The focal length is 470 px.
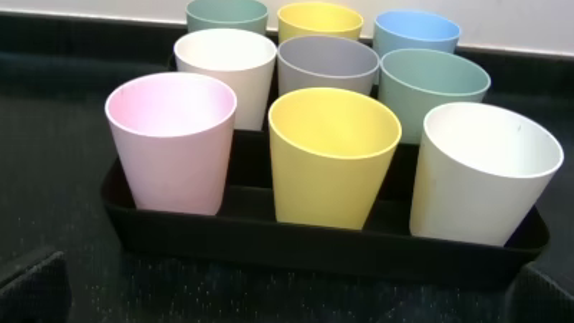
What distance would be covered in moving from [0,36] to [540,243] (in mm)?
523

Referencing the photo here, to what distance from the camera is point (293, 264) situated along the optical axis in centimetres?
28.3

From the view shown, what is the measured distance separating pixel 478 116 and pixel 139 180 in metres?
0.202

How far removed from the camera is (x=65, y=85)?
1.470 feet

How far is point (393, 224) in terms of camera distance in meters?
0.326

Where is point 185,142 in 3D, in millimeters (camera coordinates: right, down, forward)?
(-54, -10, 247)

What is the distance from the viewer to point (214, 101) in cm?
28.7

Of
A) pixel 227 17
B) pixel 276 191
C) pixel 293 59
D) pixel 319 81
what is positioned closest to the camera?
pixel 276 191

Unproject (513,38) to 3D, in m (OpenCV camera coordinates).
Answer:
(0.225, -0.123, 0.468)

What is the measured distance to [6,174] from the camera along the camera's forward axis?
33.9cm

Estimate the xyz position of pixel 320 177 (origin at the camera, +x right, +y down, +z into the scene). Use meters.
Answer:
(0.017, 0.008, 0.241)

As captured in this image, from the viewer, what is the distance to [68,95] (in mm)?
434

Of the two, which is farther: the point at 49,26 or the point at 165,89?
the point at 49,26

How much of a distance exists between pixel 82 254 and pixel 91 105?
0.607 ft

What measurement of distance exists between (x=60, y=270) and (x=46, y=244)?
22.1 cm

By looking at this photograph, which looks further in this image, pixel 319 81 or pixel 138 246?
pixel 319 81

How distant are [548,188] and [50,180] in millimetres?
382

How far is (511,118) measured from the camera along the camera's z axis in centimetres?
27.4

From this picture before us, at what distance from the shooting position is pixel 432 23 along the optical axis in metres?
0.422

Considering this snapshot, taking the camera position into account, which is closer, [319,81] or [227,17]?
[319,81]

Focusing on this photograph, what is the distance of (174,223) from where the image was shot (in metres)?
0.265

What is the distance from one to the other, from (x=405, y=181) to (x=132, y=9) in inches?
12.72

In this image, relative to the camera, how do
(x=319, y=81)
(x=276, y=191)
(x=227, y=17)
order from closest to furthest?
(x=276, y=191) < (x=319, y=81) < (x=227, y=17)
